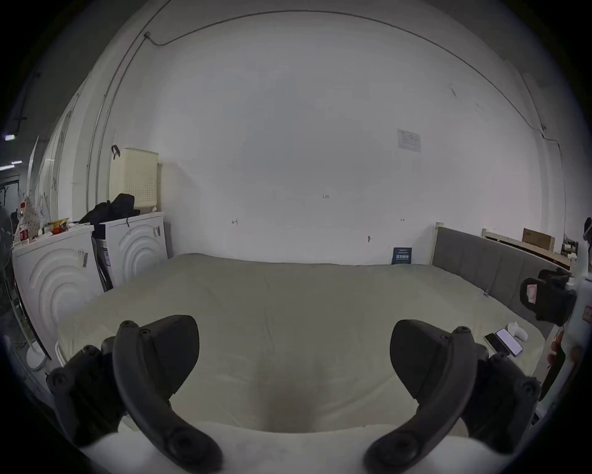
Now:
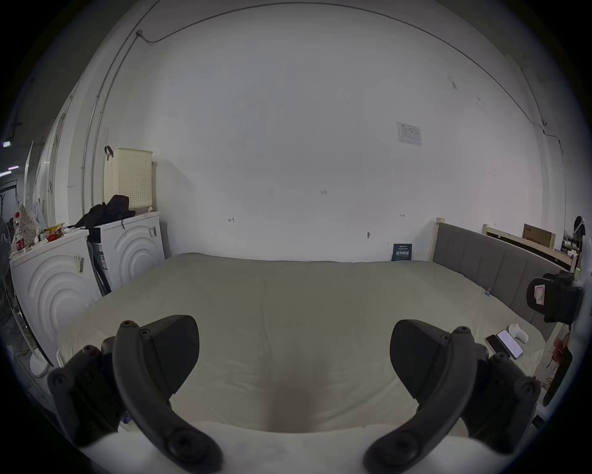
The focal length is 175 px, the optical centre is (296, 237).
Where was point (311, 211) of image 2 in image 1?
[313, 214]
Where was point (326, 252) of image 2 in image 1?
[327, 255]
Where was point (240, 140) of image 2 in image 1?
[245, 144]
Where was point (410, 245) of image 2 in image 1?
[410, 249]
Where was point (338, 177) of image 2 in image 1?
[340, 182]
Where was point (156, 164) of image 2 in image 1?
[162, 165]
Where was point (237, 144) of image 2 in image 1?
[242, 148]
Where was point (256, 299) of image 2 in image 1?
[259, 298]
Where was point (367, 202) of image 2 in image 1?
[368, 207]
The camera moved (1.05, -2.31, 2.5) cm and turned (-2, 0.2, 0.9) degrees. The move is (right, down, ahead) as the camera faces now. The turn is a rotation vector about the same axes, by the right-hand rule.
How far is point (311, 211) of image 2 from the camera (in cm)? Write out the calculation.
Same point in image 1: (313, 214)
Lens distortion: small
Without the rotation = (313, 214) rotated by (2, -0.2, -0.9) degrees = (312, 208)
Shift in y = 208 - 211 = -3 px, too small to triangulate
Estimated depth ≈ 114.9 cm
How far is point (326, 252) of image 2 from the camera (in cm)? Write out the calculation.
Same point in image 1: (327, 255)
Lens distortion: small
Without the rotation = (327, 255) rotated by (2, -0.2, -0.9) degrees = (327, 248)
Shift in y = 248 - 252 = -4 px, too small to triangulate
Estimated depth ≈ 120.9 cm
